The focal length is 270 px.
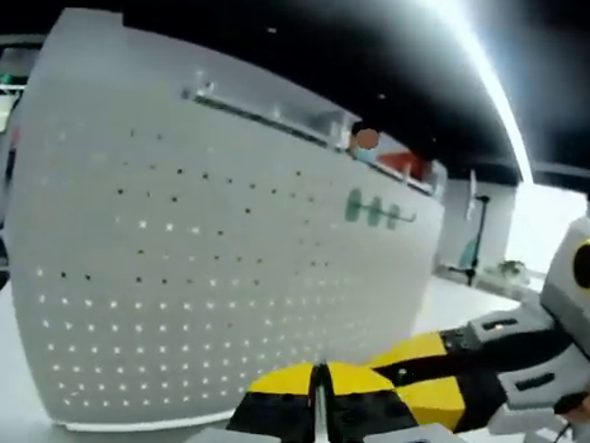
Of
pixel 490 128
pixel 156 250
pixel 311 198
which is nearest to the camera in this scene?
pixel 156 250

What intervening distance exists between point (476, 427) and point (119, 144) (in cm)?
30.2

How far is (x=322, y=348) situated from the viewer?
0.379 meters

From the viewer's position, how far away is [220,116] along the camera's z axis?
9.29 inches

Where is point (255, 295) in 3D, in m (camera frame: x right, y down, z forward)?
(-0.045, 0.082, 0.294)

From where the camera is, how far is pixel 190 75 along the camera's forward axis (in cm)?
235.8

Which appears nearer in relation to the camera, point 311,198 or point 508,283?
point 311,198

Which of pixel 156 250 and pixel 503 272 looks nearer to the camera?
pixel 156 250

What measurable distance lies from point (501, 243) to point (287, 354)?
17.390ft

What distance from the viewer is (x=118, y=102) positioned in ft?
0.583

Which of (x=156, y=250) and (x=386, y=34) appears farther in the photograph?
(x=386, y=34)

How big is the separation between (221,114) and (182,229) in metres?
0.113

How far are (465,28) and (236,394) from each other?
8.261 ft

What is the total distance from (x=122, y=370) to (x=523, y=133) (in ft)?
14.534

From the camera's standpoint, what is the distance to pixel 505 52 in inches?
61.44

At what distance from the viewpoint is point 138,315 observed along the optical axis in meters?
0.217

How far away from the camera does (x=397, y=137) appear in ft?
13.355

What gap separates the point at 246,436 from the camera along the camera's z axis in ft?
0.166

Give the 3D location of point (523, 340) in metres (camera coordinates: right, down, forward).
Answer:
(0.129, 0.066, 0.100)

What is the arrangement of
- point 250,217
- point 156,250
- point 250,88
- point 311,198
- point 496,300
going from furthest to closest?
point 250,88
point 496,300
point 311,198
point 250,217
point 156,250

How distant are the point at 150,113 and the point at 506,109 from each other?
10.939ft

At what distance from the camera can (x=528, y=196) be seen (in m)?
3.690

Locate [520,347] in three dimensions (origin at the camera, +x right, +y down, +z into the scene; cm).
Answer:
(12.8, 7.0, 10.0)
